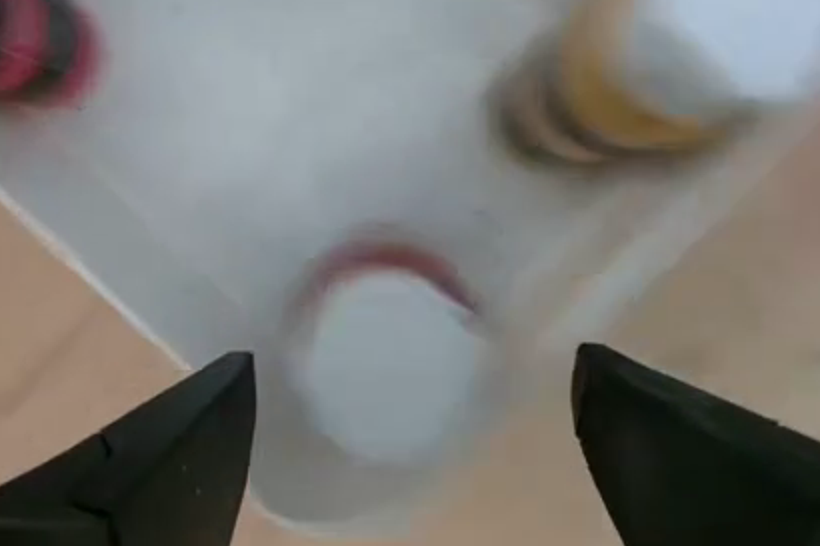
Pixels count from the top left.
1. If a scanner bar swept this photo starting at its right side, which would it pass over sooner, the brown-labelled bottle near column 689, row 61 or the white-capped bottle near column 387, row 361?
The brown-labelled bottle.
2. In the camera image, which one lacks the other on its right side: the brown-labelled bottle near column 689, row 61 or the white-capped bottle near column 387, row 361?
The brown-labelled bottle.
